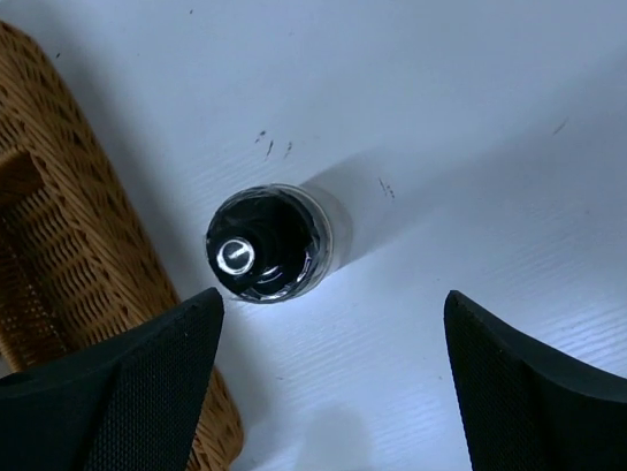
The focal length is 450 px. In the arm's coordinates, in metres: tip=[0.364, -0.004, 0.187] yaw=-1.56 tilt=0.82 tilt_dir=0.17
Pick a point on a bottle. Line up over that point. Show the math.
Bottle: at (276, 237)
Spot straight below the gripper: (383, 252)
Offset right in the picture ≈ -0.035 m
Offset up in the picture ≈ 0.016 m
Picture right, in the arm's axes = (cos(yaw), sin(yaw)) = (cos(-1.56), sin(-1.56)) = (0.011, -1.000)
Picture up, in the arm's axes = (-sin(yaw), cos(yaw)) = (1.000, 0.011)
Move = offset right · picture right + offset up · picture up = -0.035 · (0.011, -1.000) + 0.016 · (1.000, 0.011) = (0.016, 0.035) m
New position = tip + move = (0.364, -0.004) + (0.016, 0.035) = (0.380, 0.031) m
Distance to move = √(0.016² + 0.035²) = 0.038 m
Already lined up (within 0.02 m)? 0.038 ≥ 0.02, so no
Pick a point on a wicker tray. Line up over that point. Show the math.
Wicker tray: at (67, 272)
Spot straight below the gripper: (383, 252)
Offset right in the picture ≈ -0.243 m
Offset up in the picture ≈ -0.019 m
Picture right, in the arm's axes = (cos(yaw), sin(yaw)) = (cos(-1.56), sin(-1.56)) = (0.011, -1.000)
Picture up, in the arm's axes = (-sin(yaw), cos(yaw)) = (1.000, 0.011)
Move = offset right · picture right + offset up · picture up = -0.243 · (0.011, -1.000) + (-0.019) · (1.000, 0.011) = (-0.022, 0.243) m
New position = tip + move = (0.364, -0.004) + (-0.022, 0.243) = (0.342, 0.239) m
Distance to move = √((-0.022)² + 0.243²) = 0.244 m
Already lined up (within 0.02 m)? 0.244 ≥ 0.02, so no
